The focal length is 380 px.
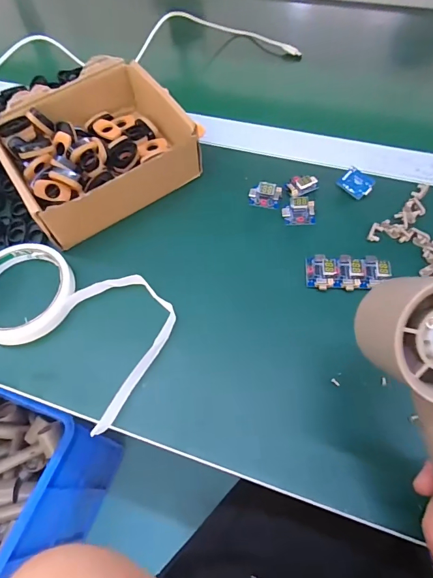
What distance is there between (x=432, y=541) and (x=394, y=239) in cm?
23.1

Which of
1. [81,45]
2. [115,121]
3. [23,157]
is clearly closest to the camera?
[23,157]

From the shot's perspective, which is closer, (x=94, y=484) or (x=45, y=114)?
(x=45, y=114)

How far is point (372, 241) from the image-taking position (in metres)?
0.342

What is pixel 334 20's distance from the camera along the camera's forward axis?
2.208 metres

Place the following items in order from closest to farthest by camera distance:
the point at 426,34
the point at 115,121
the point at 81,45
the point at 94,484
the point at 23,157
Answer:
the point at 23,157
the point at 115,121
the point at 94,484
the point at 81,45
the point at 426,34

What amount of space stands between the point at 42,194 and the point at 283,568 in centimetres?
40.7

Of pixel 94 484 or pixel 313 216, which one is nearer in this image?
pixel 313 216

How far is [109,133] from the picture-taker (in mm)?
402

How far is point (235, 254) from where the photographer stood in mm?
368

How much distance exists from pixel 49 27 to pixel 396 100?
1.696 meters

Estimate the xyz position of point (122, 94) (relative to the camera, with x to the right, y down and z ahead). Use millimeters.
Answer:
(-105, -217, 426)

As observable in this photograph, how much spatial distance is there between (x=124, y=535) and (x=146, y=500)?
3.37 inches

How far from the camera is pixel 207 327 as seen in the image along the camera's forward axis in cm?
37.2

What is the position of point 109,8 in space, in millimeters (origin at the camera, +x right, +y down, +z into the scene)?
(-328, -862, 1174)

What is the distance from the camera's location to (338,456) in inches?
12.77

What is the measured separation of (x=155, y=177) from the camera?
1.184ft

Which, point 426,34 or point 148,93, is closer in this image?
point 148,93

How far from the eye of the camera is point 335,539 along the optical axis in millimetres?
345

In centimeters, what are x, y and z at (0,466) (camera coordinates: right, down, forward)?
(-44.7, 36.6, 78.8)

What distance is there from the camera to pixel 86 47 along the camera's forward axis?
4.075 ft

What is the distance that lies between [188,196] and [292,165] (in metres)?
0.110

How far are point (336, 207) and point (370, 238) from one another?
1.89 inches
